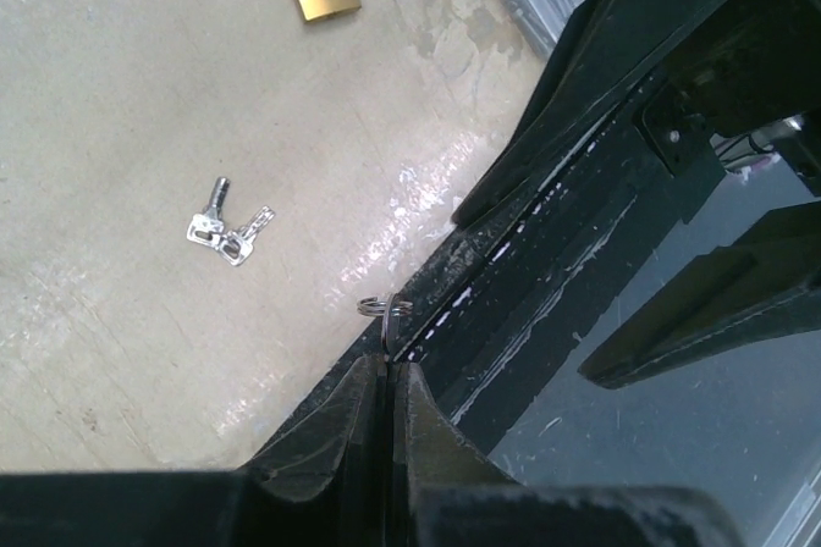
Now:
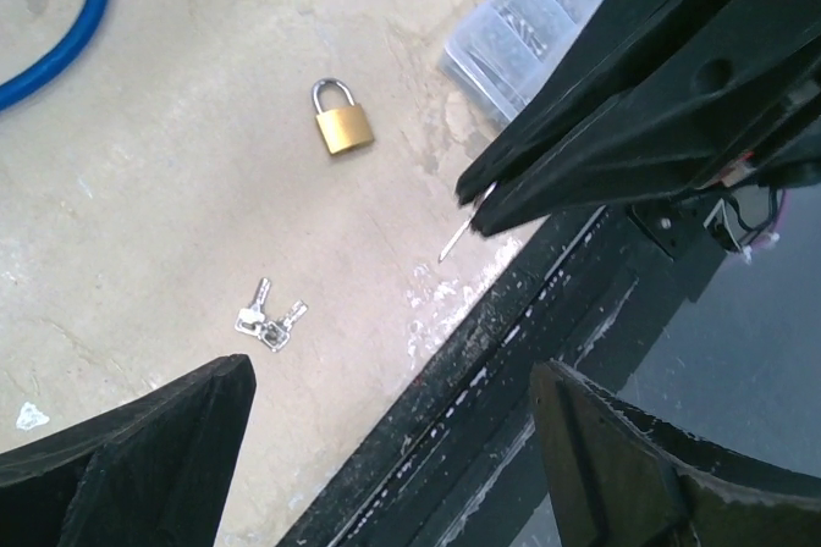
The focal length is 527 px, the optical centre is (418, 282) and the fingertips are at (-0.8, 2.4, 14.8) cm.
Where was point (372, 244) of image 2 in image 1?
[352, 141]
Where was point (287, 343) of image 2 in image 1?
[250, 256]
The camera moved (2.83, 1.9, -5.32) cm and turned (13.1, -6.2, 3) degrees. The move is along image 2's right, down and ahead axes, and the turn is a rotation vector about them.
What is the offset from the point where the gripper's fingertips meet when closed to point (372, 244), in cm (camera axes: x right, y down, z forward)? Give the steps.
In image 1: (352, 141)
Lens distortion: small
Without the rotation = (352, 141) rotated by (-13.1, 6.2, -3) degrees = (407, 267)
Parallax in x = 407 - 372 = 35 px
Pixels from centre = 407 - 418 = -11 px
Depth = (focal length * move right - pixels from centre * move ahead) / parallax = (527 * 2.83 - (-11) * (-5.32)) / 35 = (1491.41 - 58.52) / 35 = 1432.89 / 35 = 40.9 cm
Right of the camera = (x - centre x) * depth / focal length = (372 - 418) * 40.9 / 527 = -3.6 cm
Down from the camera = (y - centre y) * depth / focal length = (244 - 282) * 40.9 / 527 = -2.9 cm
Offset = (right, down, depth) - fingertips = (-3.6, -2.9, 40.9) - (-0.8, 2.4, 14.8) = (-2.8, -5.3, 26.1) cm
Between the fingers? no
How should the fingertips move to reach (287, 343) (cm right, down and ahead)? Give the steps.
In image 1: (250, 256)
Lens distortion: small
Without the rotation = (250, 256) rotated by (-13.1, 6.2, -3) degrees = (311, 384)
Parallax in y = 384 - 343 = 41 px
Pixels from centre = 384 - 282 = 102 px
Depth = (focal length * move down - pixels from centre * move ahead) / parallax = (527 * 1.9 - 102 * (-5.32)) / 41 = (1001.3 - (-542.64)) / 41 = 1543.94 / 41 = 37.7 cm
Right of the camera = (x - centre x) * depth / focal length = (287 - 418) * 37.7 / 527 = -9.4 cm
Down from the camera = (y - centre y) * depth / focal length = (343 - 282) * 37.7 / 527 = 4.4 cm
Offset = (right, down, depth) - fingertips = (-9.4, 4.4, 37.7) - (-0.8, 2.4, 14.8) = (-8.6, 2.0, 22.9) cm
Between the fingers? no
